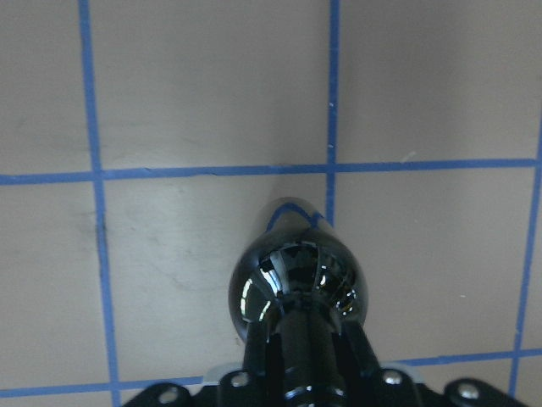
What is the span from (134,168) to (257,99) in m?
0.143

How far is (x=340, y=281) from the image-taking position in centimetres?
18.6

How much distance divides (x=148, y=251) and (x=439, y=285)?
33.1 cm

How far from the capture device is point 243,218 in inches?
16.53

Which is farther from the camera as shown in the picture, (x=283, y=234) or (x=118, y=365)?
(x=118, y=365)

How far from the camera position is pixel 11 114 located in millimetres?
378

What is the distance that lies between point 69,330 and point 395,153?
0.401m

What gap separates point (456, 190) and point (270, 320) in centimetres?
34.2

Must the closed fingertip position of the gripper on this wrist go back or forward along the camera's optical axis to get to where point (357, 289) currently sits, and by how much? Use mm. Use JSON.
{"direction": "forward", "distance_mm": 31}

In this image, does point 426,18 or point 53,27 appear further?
point 426,18

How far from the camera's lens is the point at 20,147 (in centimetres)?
38.4

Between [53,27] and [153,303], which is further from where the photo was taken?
[153,303]

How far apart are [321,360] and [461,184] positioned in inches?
14.77

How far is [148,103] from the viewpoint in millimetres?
389

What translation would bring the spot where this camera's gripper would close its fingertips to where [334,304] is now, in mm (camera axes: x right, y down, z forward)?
(15, -12, 16)

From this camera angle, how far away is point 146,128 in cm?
39.3

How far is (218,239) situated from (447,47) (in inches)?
12.39

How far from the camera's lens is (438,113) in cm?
42.1

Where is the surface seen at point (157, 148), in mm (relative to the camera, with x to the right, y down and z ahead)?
(-119, -55, 398)

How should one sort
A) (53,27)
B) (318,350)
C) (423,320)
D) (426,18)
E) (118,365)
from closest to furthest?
1. (318,350)
2. (53,27)
3. (426,18)
4. (118,365)
5. (423,320)

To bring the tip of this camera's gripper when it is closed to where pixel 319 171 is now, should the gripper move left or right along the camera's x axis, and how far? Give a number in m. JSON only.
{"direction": "right", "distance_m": 0.036}

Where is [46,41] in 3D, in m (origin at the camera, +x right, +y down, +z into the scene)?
(-0.217, -0.153, 0.370)

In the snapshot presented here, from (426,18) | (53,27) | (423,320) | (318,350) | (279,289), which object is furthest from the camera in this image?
(423,320)

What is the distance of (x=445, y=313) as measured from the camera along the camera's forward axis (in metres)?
0.465

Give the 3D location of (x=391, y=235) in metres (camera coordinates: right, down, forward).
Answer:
(0.131, 0.037, 0.441)

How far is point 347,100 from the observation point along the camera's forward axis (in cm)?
40.8

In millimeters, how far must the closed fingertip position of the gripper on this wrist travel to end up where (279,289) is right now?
29
